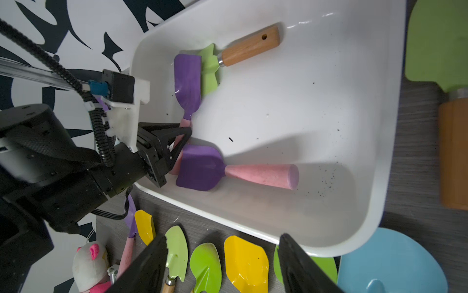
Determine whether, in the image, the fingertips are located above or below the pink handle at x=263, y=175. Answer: The fingertips appear below the pink handle at x=263, y=175 in the image.
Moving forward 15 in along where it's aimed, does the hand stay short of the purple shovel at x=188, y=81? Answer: no
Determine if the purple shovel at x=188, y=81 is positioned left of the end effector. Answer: yes
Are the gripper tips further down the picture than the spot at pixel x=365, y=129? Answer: Yes.
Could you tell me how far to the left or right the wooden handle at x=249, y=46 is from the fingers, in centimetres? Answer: Should be 3.0 cm right.
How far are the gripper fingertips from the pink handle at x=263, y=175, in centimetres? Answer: My estimate: 12.4 cm.
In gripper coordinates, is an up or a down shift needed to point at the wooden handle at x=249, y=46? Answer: To aim directly at the wooden handle at x=249, y=46, the end effector must shift, in its own frame, up.
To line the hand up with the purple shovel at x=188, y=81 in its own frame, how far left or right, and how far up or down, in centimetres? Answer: It's 6.7 cm left and 5.6 cm up in the gripper's frame.
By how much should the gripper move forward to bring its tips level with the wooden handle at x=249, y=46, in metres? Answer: Approx. 0.191 m.
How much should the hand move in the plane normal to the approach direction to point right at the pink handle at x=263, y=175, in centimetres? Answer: In gripper coordinates, pointing the fingers straight at the pink handle at x=263, y=175 calls for a shift of 4.7 cm right and 3.5 cm down.
